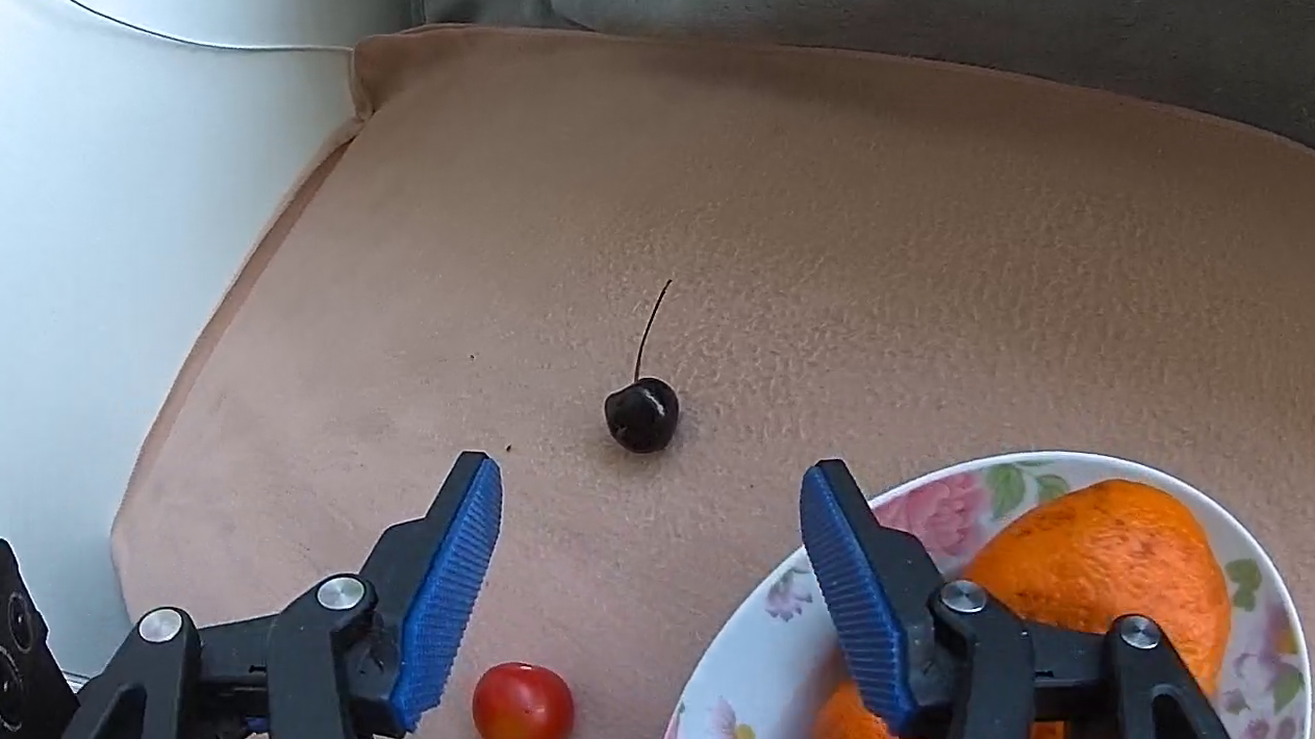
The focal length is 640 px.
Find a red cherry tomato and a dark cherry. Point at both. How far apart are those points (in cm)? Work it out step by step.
Red cherry tomato: pixel (521, 704), depth: about 16.1 cm
Dark cherry: pixel (641, 417), depth: about 20.7 cm
Gap across the image: about 8.9 cm
Depth gap = 20.7 - 16.1 = 4.6 cm
Straight-line distance = sqrt(gap across the image^2 + depth gap^2) = sqrt(8.9^2 + 4.6^2) = 10.0 cm
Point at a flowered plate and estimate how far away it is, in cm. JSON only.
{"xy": [745, 708], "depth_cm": 14.3}
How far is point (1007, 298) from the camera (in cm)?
19.2
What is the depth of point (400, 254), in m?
0.327
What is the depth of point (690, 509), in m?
0.202
